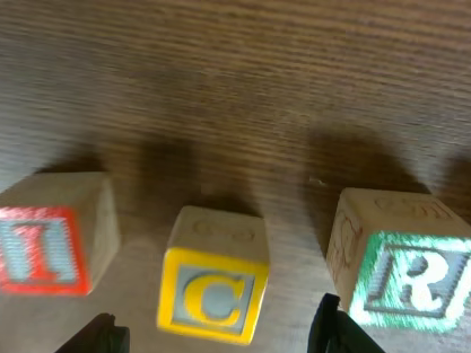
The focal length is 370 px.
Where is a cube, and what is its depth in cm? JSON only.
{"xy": [215, 278], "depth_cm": 10.4}
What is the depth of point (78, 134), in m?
0.124
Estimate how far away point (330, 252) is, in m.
0.126
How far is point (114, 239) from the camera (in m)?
0.132
